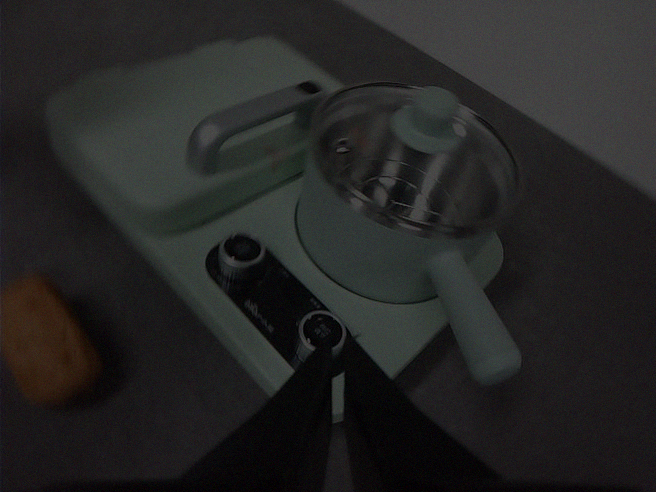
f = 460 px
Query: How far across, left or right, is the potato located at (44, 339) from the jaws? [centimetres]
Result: left: 18.5 cm
